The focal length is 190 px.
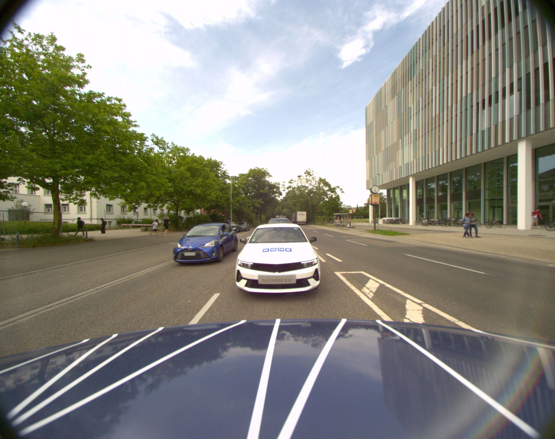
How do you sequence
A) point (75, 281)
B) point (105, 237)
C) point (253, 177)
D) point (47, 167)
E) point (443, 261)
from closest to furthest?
point (75, 281)
point (443, 261)
point (47, 167)
point (105, 237)
point (253, 177)

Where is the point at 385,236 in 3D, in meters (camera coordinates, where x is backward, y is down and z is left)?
(-18.04, 1.41, -9.92)

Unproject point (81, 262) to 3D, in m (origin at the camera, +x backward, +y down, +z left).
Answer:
(-7.94, 1.67, 8.01)

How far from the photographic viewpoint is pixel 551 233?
14.9m

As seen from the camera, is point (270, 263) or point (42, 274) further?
point (42, 274)

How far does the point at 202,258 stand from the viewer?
22.0 ft

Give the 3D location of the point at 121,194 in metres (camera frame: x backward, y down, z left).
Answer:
(-11.24, -1.57, 9.06)

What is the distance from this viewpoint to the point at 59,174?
1049 centimetres

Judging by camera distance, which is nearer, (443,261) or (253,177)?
(443,261)

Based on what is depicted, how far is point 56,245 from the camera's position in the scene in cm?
1167

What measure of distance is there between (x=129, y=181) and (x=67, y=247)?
547 centimetres

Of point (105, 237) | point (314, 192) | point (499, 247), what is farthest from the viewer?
point (314, 192)

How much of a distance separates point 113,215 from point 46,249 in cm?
2740

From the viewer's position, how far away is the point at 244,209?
106ft

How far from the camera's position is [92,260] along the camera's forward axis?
8.31 meters

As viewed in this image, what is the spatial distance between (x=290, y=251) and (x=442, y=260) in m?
7.23

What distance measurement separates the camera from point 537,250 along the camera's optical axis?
9204mm

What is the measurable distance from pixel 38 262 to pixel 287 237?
10373mm

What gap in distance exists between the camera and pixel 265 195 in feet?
184

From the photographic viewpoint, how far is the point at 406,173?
32.3 metres

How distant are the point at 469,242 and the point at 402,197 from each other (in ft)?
108

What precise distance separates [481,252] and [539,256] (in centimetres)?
171

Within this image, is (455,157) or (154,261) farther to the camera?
(455,157)
